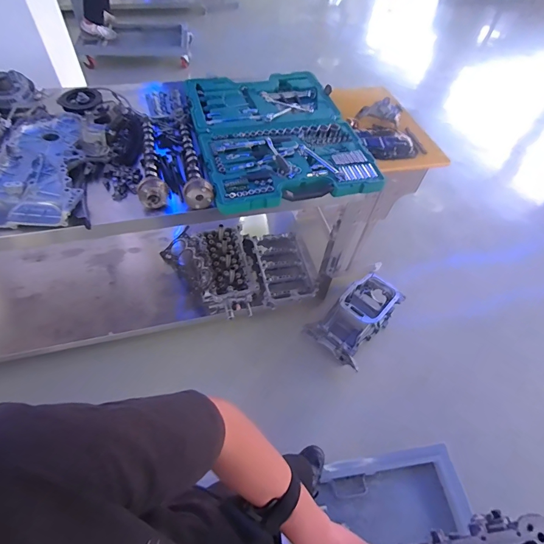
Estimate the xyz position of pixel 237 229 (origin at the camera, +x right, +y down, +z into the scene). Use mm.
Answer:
(-167, -206, 1728)

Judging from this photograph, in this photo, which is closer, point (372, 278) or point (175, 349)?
point (175, 349)

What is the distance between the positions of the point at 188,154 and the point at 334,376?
112.5 cm

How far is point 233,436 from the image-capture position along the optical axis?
0.398 meters

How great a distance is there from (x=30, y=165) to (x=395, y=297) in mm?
1483

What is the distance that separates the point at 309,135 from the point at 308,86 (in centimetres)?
36.6

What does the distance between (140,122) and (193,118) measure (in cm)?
18.2

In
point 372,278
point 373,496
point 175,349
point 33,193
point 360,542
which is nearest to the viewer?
point 360,542

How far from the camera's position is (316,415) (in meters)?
1.608

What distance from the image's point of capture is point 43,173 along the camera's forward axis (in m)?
1.073

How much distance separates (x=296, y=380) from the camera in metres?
1.608

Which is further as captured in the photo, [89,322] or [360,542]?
[89,322]

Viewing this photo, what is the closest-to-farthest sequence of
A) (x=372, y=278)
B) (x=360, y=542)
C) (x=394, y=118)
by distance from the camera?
(x=360, y=542) → (x=394, y=118) → (x=372, y=278)

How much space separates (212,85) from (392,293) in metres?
1.187

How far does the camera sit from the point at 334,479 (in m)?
1.209

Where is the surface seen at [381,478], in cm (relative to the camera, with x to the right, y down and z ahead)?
(37.7, 71.3, 122.6)

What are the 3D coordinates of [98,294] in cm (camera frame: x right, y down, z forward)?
(-78.9, 10.1, 162.0)

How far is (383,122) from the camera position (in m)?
1.408

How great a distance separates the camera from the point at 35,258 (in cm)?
160.4

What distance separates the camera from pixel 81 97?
1275mm

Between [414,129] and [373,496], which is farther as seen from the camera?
[414,129]

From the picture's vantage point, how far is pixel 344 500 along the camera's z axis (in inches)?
45.97

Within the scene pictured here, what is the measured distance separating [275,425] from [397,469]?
0.532 metres
